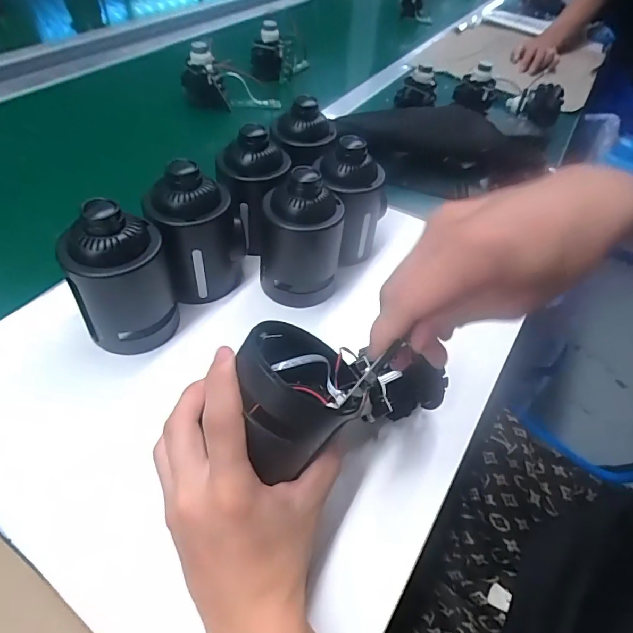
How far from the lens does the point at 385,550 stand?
284 millimetres

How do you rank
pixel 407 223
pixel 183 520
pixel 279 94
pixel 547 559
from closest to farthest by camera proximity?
pixel 183 520 → pixel 547 559 → pixel 407 223 → pixel 279 94

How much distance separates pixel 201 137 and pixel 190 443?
2.155 ft

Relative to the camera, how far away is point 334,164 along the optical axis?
1.339 feet

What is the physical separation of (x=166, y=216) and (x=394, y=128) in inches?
14.74

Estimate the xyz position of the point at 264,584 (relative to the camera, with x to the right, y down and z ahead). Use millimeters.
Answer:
(-26, 133, 210)

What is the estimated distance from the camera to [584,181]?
21.7 centimetres

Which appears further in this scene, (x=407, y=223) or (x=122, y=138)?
(x=122, y=138)

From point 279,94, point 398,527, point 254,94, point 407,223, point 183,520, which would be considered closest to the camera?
point 183,520

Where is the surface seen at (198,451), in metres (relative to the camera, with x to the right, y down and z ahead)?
(-0.064, 0.073, 0.229)

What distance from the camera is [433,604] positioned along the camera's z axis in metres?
0.377

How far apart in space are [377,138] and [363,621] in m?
0.536

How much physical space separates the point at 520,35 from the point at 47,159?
136.1cm

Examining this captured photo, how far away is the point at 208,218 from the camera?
0.353 metres

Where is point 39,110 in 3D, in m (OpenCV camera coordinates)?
(-0.483, -0.360, 0.738)

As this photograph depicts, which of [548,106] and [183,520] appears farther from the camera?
[548,106]

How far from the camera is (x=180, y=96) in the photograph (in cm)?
71.5

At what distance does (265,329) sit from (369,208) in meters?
0.212

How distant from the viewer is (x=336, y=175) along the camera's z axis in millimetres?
405

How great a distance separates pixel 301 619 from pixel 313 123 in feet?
1.424

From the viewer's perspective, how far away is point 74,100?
2.380 feet

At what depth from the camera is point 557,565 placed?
316mm

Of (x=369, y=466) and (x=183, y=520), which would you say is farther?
(x=369, y=466)
